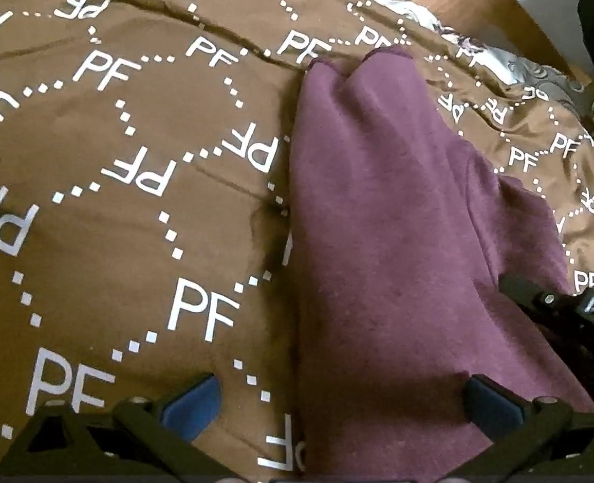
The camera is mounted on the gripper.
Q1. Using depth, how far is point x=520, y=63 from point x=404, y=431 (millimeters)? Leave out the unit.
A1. 489

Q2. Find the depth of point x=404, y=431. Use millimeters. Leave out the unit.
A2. 133

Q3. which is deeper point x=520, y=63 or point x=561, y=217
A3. point x=520, y=63

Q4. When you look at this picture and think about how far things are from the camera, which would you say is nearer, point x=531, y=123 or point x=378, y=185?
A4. point x=378, y=185

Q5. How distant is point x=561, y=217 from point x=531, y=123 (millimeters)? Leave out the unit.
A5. 108

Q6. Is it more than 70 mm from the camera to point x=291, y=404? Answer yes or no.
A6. yes

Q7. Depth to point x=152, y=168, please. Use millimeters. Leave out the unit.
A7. 178

